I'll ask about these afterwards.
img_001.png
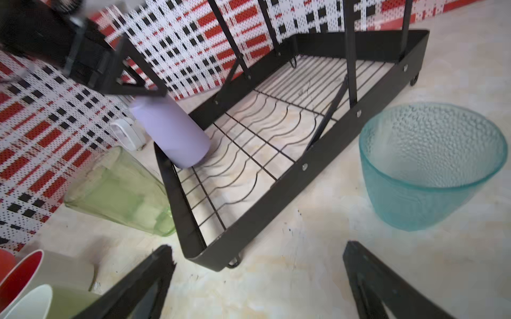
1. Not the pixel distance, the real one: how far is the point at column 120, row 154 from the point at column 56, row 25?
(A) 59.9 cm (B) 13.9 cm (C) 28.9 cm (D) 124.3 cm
B
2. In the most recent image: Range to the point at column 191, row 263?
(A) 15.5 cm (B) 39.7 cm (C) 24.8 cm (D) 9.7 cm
C
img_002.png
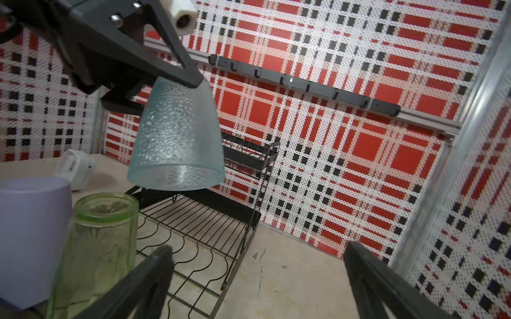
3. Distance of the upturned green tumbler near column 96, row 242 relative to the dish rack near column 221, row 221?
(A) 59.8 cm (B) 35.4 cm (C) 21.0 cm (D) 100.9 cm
B
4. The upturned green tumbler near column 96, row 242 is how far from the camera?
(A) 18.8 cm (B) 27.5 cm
A
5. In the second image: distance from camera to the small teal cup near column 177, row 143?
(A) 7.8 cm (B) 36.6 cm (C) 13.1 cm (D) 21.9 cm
C
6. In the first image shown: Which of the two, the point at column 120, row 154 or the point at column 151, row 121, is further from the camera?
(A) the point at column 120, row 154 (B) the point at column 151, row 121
B
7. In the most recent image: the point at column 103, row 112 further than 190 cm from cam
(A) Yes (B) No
B
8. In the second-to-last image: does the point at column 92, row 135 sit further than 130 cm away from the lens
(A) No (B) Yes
A
